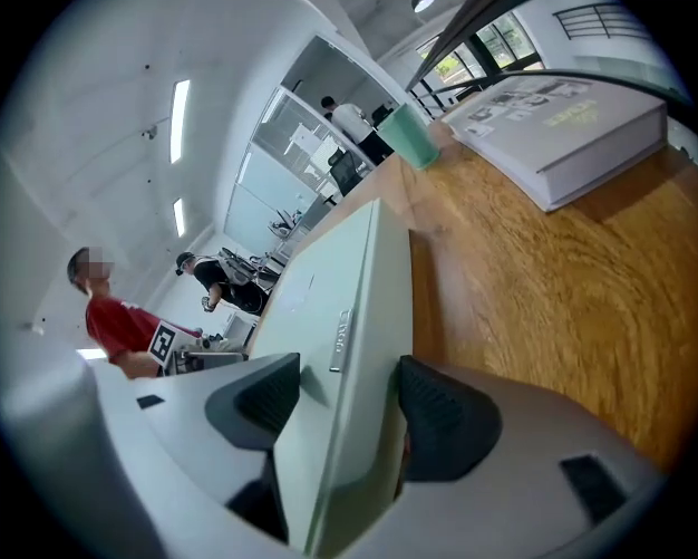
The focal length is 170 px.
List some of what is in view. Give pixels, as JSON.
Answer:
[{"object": "slab", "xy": [349, 294]}]

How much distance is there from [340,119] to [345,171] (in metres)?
0.889

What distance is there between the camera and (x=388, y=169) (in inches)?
16.25

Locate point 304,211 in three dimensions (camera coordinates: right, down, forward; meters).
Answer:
(-0.759, -1.171, 2.712)

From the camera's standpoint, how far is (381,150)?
235.7 centimetres

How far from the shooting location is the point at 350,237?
0.179 meters

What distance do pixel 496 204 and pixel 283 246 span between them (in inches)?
121.02

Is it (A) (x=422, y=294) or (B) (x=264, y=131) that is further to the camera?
(B) (x=264, y=131)

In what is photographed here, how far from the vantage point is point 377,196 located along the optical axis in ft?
1.199

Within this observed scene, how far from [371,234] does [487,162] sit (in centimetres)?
18.4

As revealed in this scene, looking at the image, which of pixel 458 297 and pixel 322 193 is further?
pixel 322 193

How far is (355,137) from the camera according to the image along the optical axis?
2194mm

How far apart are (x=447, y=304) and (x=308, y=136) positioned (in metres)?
3.101

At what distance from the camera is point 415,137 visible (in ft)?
0.691

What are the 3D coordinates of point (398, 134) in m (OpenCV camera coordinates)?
(0.081, -0.233, 0.213)

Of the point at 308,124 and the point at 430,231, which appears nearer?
the point at 430,231

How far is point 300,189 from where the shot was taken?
2.940m

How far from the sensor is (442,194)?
192 millimetres
